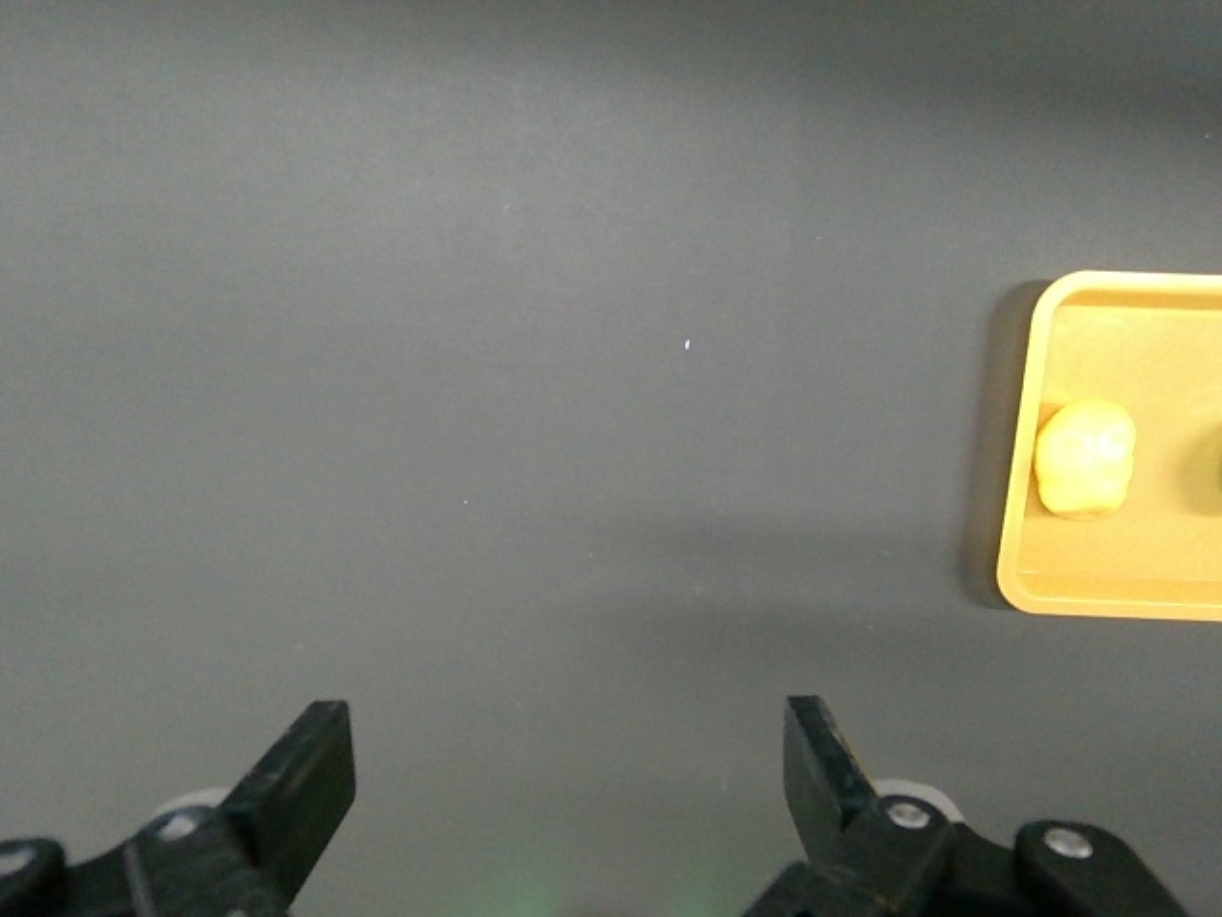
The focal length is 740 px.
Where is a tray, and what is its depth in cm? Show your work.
Position in the image: (1131, 339)
Opposite edges: (1110, 272), (1110, 616)
Size in the image = 616 − 272 = 344 px
Real size ≈ 26.8 cm
Depth = focal length × real size ÷ size in the image = 740 × 26.8 ÷ 344 = 57.7 cm
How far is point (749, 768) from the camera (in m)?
0.644
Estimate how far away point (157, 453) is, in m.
0.607
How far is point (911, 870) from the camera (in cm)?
9.3
